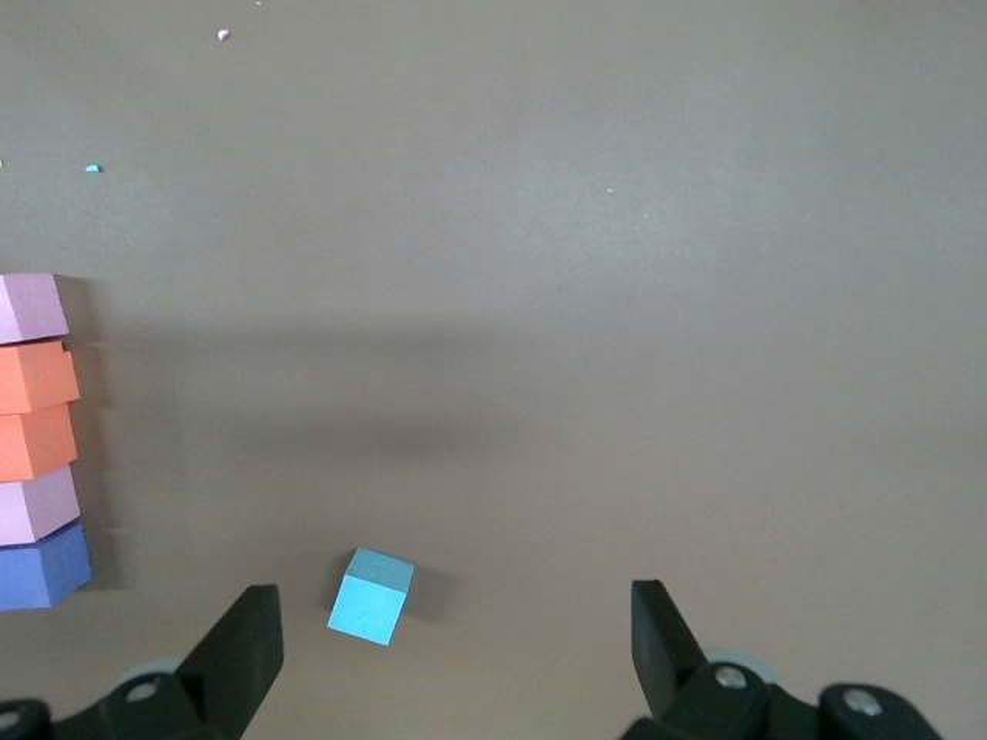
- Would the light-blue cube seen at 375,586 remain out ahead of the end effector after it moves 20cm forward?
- yes
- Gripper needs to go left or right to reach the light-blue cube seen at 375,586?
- Left for the light-blue cube seen at 375,586.
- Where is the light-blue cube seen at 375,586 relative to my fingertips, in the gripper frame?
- Move the gripper 10.0cm to the left, 18.7cm down and 37.8cm forward.
